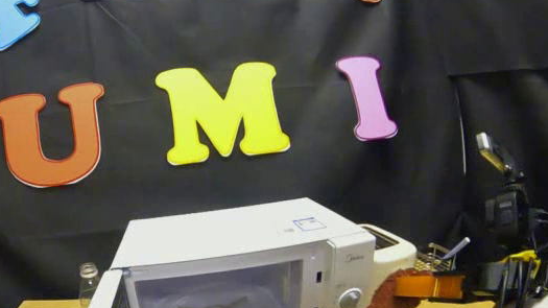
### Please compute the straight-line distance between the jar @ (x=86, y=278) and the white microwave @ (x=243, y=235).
28.0 cm

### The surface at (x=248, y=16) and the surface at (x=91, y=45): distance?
46.8 cm

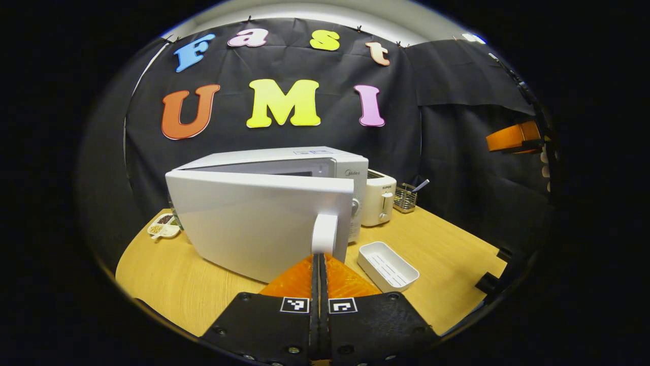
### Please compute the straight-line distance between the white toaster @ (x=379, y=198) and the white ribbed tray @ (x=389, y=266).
21.7 cm

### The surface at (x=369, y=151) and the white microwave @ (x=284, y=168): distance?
67.1 cm

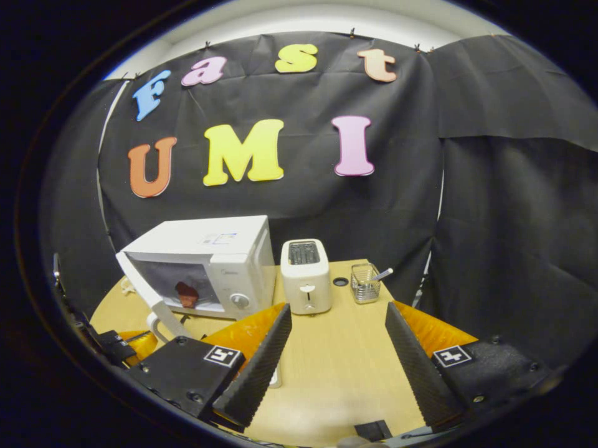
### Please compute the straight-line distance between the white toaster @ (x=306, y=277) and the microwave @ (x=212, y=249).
23.0 cm

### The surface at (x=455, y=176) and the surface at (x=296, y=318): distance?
86.4 cm

